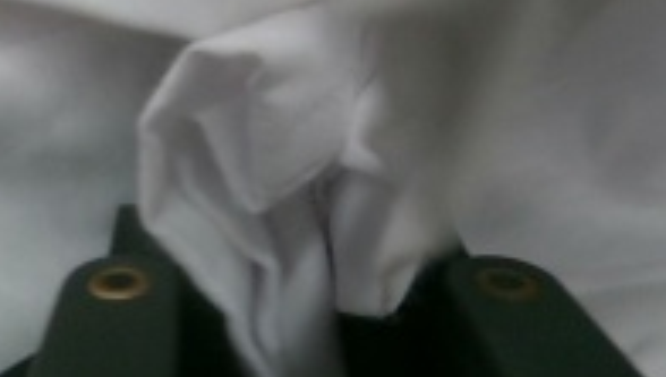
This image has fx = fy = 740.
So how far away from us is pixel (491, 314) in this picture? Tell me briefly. Estimated at 7.1 centimeters.
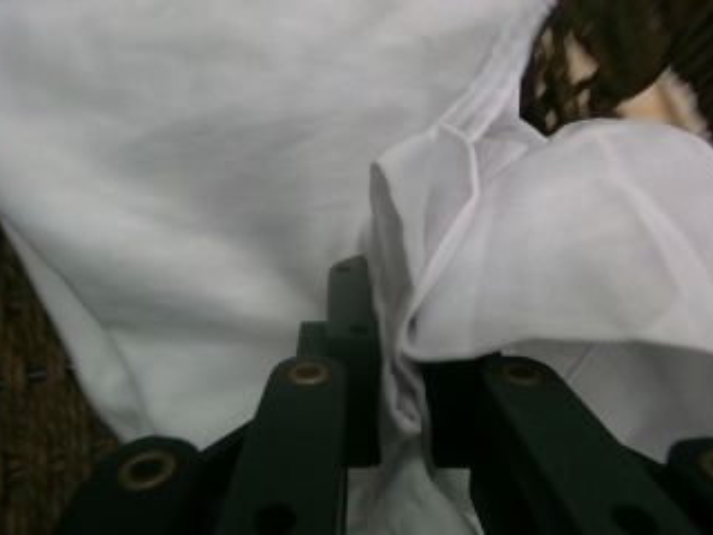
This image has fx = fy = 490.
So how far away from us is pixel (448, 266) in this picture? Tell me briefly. Estimated at 8.8 centimeters.
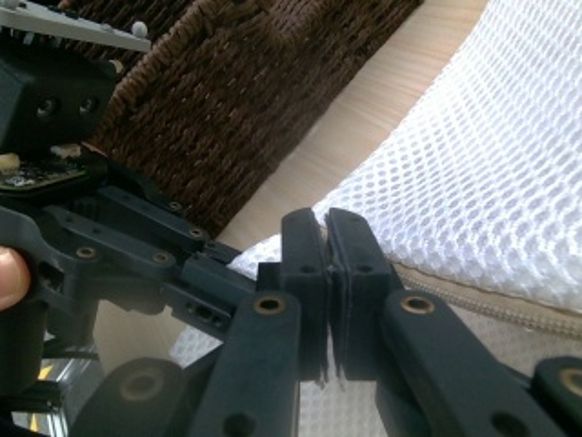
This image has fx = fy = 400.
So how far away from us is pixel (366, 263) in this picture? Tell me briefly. Estimated at 7.7 centimeters.
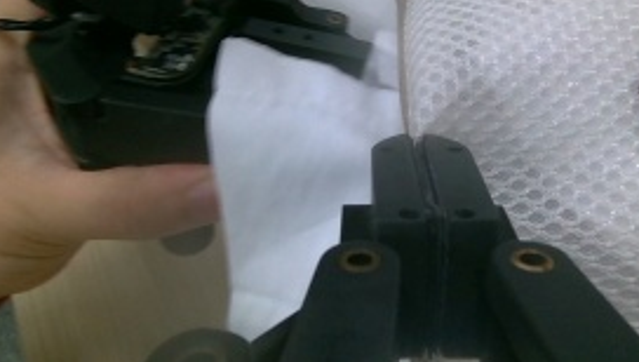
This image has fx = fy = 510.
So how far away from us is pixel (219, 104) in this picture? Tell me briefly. Estimated at 13.7 centimeters.
